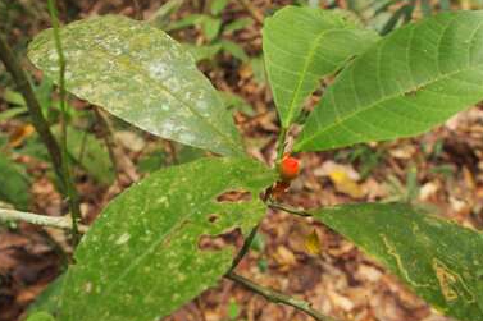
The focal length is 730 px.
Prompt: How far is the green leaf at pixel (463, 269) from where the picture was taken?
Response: 40.3 centimetres.

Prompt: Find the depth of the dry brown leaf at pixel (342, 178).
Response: 91.8 centimetres.

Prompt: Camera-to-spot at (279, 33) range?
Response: 45.9 centimetres.

